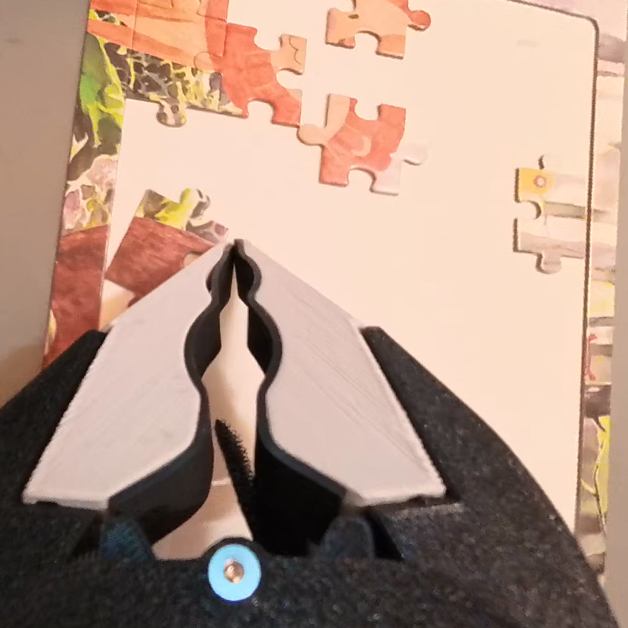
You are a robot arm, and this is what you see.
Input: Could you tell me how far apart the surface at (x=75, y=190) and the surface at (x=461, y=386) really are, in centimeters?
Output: Looks like 16 cm.
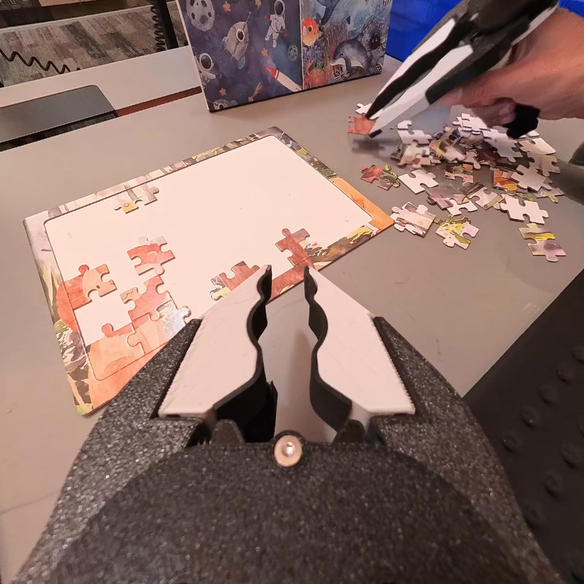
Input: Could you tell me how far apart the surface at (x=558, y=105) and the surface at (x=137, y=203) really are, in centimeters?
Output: Looks like 42 cm.
